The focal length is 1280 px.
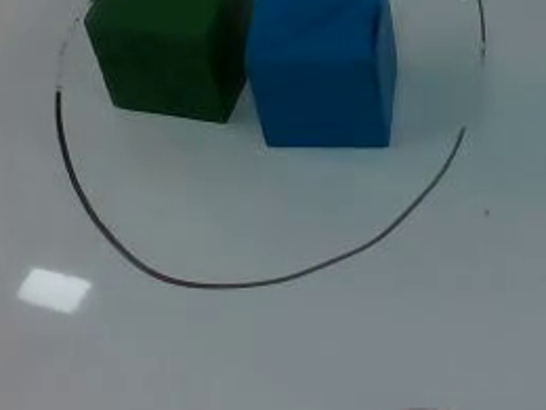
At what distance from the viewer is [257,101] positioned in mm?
480

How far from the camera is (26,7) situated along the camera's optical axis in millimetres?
579

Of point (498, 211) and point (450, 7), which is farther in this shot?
point (450, 7)

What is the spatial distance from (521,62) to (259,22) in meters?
0.12

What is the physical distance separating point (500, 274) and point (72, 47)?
21.8 cm

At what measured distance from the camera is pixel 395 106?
50.7cm

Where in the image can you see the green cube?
(173, 28)

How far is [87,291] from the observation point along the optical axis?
47.5 cm

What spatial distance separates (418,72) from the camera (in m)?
0.52

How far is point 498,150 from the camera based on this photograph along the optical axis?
485 millimetres

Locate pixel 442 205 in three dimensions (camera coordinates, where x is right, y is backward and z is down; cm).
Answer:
(6.3, -47.3, 0.0)

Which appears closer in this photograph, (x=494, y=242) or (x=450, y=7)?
(x=494, y=242)

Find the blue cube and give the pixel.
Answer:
(322,57)

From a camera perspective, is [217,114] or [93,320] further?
[217,114]

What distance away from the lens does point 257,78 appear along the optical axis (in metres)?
0.47

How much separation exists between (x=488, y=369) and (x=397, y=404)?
3.3cm

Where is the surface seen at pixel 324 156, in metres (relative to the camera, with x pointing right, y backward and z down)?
(0.020, -0.497, -0.019)

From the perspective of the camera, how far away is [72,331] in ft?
1.52

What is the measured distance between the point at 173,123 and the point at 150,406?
0.423 feet
